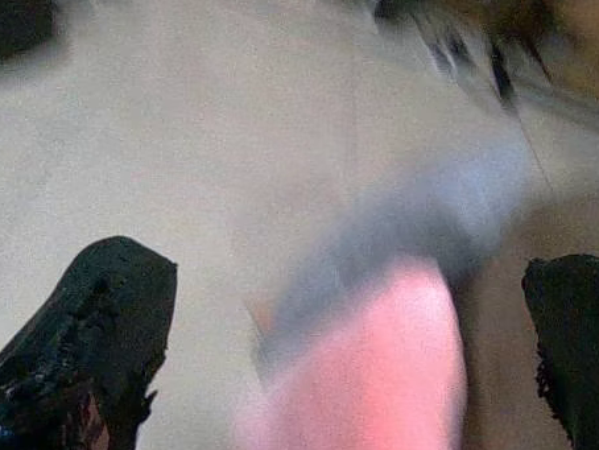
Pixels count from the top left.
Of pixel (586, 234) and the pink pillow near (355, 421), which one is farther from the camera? pixel (586, 234)
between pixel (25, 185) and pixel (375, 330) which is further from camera pixel (25, 185)
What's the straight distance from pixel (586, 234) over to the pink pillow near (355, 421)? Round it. 32 cm
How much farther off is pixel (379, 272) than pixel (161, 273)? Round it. 50 cm
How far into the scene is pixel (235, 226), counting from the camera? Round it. 99 cm
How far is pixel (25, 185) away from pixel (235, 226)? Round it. 36 cm
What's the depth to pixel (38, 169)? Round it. 95 cm
